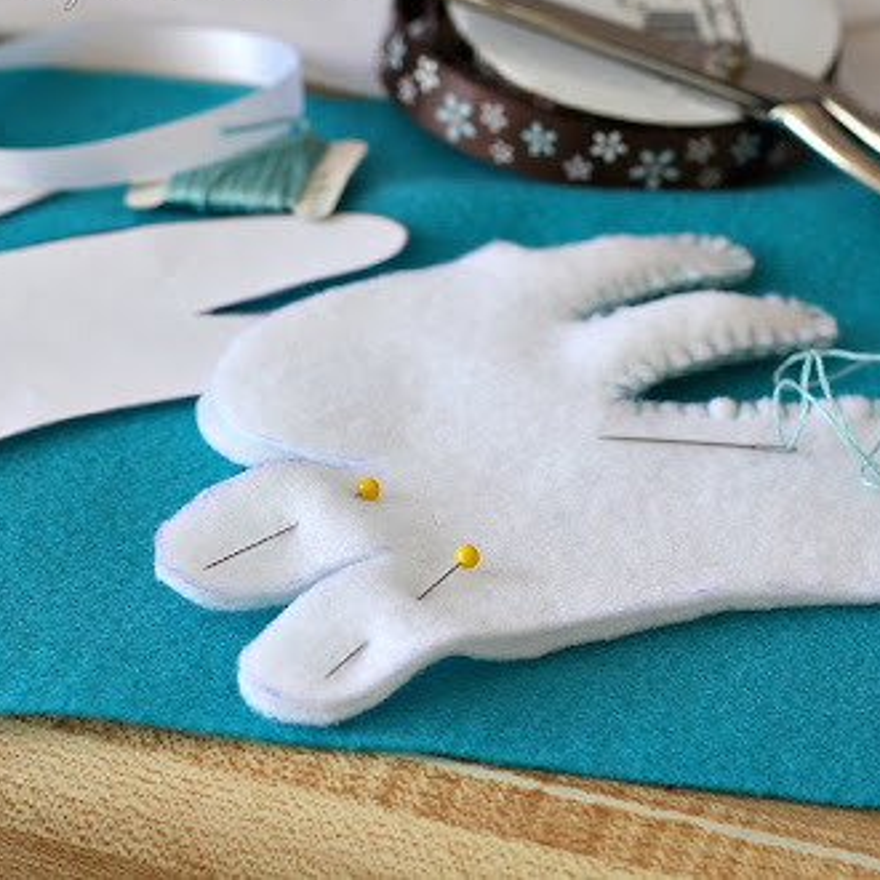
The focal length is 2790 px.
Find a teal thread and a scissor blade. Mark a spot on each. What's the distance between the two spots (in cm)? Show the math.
Teal thread: at (252, 177), depth ~ 50.7 cm
Scissor blade: at (558, 22), depth ~ 51.0 cm
Offset across the image ~ 6.3 cm
Depth offset = 51.0 - 50.7 = 0.3 cm
Distance = sqrt(offset across the image**2 + depth offset**2) = sqrt(6.3**2 + 0.3**2) = 6.3 cm
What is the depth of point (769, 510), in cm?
44.7
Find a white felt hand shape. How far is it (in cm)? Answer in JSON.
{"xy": [590, 502], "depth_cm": 44.3}
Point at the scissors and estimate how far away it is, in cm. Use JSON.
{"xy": [854, 145], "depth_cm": 51.0}
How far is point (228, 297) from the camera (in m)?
0.483
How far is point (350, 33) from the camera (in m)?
0.556
